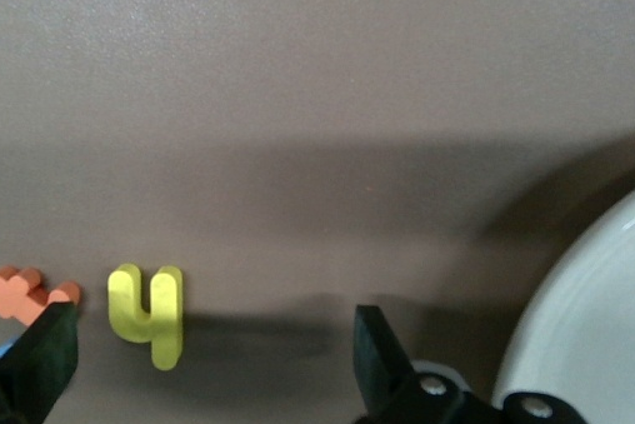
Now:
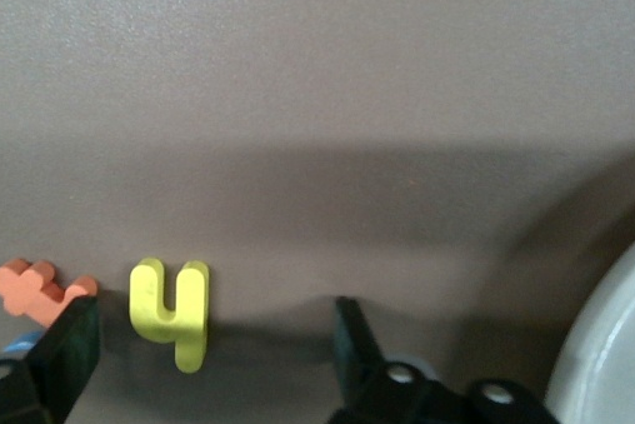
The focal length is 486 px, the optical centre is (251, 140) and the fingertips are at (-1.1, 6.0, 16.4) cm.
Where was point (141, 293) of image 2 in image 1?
[119, 297]
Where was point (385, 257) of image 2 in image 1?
[355, 252]
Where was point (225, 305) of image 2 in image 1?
[201, 304]
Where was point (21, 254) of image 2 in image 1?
[10, 262]
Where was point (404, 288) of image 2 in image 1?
[371, 280]
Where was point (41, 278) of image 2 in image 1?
[27, 283]
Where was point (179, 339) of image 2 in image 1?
[155, 339]
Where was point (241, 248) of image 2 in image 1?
[214, 251]
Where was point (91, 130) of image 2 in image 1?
[70, 146]
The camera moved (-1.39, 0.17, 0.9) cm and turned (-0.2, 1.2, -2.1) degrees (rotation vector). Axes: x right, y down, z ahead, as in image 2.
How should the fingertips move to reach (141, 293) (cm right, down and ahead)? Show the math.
Same point in image 1: (119, 297)
Lens distortion: small
Without the rotation = (119, 297) rotated by (0.2, -1.2, 2.1) degrees = (102, 291)
Disparity in x = 102 − 141 = -39 px
Pixels from centre = 102 − 251 = -149 px
Depth = (focal length × move right − pixels from centre × move ahead) / disparity = (486 × (-1.39) − (-149) × 0.9) / (-39) = (-675.54 − (-134.1)) / (-39) = -541.44 / (-39) = 13.9 cm
Right of the camera = (x − centre x) × depth / focal length = (141 − 251) × 13.9 / 486 = -3.1 cm
Down from the camera = (y − centre y) × depth / focal length = (293 − 140) × 13.9 / 486 = 4.4 cm
From the fingertips = (right, down, depth) − fingertips = (-3.1, 4.4, 13.9) − (-1.1, 6.0, 16.4) = (-2.0, -1.6, -2.5) cm
Would the fingertips close on that exact spot? no
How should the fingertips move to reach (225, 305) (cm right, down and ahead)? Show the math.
Same point in image 1: (201, 304)
Lens distortion: small
Without the rotation = (201, 304) rotated by (0.2, -1.2, 2.1) degrees = (185, 300)
Disparity in x = 185 − 225 = -40 px
Pixels from centre = 185 − 251 = -66 px
Depth = (focal length × move right − pixels from centre × move ahead) / disparity = (486 × (-1.39) − (-66) × 0.9) / (-40) = (-675.54 − (-59.4)) / (-40) = -616.14 / (-40) = 15.4 cm
Right of the camera = (x − centre x) × depth / focal length = (225 − 251) × 15.4 / 486 = -0.8 cm
Down from the camera = (y − centre y) × depth / focal length = (305 − 140) × 15.4 / 486 = 5.2 cm
From the fingertips = (right, down, depth) − fingertips = (-0.8, 5.2, 15.4) − (-1.1, 6.0, 16.4) = (0.3, -0.8, -1.0) cm
Would the fingertips close on that exact spot? yes
